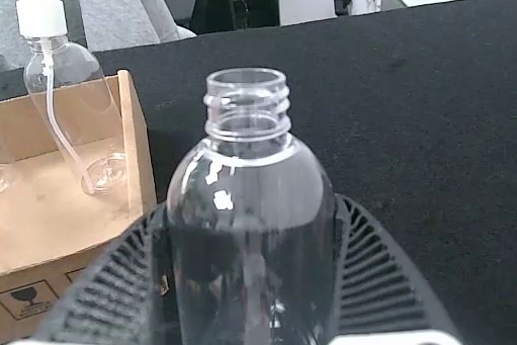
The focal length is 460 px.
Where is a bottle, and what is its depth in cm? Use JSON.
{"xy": [251, 203], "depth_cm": 10.5}
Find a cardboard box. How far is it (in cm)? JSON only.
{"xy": [44, 229], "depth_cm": 27.5}
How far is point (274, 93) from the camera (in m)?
0.102
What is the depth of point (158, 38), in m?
0.510
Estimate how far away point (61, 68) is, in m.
0.250
